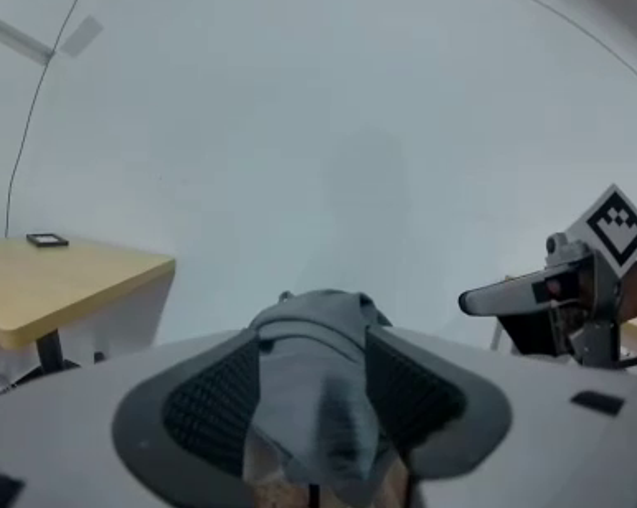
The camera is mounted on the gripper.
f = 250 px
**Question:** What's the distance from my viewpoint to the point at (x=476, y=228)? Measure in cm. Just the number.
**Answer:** 82.3

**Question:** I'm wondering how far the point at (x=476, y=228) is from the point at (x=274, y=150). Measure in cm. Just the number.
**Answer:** 76.2

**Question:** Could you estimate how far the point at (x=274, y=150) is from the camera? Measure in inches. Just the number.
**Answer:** 29.5

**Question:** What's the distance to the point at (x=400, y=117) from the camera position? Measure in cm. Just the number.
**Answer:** 74.6

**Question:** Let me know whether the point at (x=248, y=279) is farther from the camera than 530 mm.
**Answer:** yes

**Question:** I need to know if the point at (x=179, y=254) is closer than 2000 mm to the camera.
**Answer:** yes

